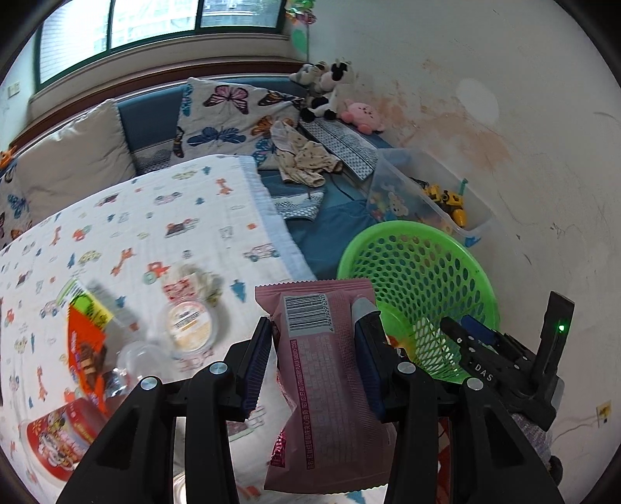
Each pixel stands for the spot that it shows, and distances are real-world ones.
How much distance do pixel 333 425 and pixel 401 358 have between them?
40 mm

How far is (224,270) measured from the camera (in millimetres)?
303

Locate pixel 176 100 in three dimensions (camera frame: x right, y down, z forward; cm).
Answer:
(-60.6, -74.2, 77.1)

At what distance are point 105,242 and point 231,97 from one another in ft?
2.957

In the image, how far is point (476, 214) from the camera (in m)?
0.731

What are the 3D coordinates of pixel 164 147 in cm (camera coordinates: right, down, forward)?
(-69.0, -55.4, 88.2)

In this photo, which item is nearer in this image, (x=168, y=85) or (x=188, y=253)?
(x=188, y=253)

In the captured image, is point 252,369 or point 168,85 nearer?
point 252,369

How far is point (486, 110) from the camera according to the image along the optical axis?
54.4cm

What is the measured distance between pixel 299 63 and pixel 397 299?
1556 millimetres

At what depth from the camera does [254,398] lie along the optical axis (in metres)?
0.076

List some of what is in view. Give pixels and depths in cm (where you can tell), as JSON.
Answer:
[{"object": "orange snack box", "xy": [84, 349]}, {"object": "pink snack wrapper", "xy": [325, 387], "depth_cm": 9.4}, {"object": "green mesh basket", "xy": [423, 271]}, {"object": "clear plastic cup", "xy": [139, 357]}, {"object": "red printed can", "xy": [54, 439]}, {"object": "butterfly cushion", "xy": [229, 116], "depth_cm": 87.3}]

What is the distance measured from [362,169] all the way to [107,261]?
0.911 metres

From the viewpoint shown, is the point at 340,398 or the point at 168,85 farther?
the point at 168,85

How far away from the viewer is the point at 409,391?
0.063 meters

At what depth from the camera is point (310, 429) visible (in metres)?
0.083

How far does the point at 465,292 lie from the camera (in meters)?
0.360

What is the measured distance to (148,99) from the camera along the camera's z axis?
0.696m
